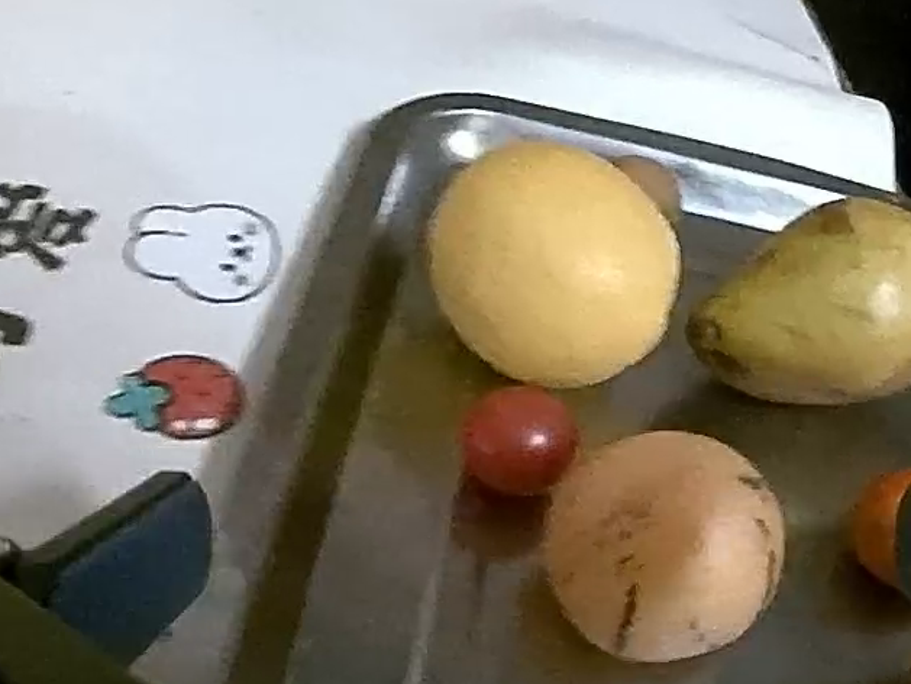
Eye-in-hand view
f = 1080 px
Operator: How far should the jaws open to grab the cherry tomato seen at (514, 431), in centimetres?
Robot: 2.5 centimetres
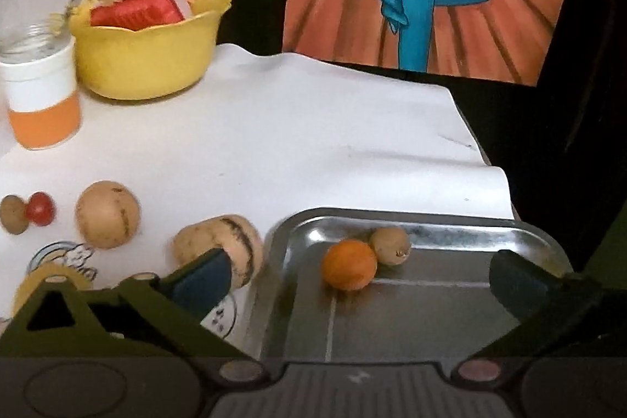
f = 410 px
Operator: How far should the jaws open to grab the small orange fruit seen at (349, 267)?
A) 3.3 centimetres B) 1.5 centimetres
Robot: A) 3.3 centimetres
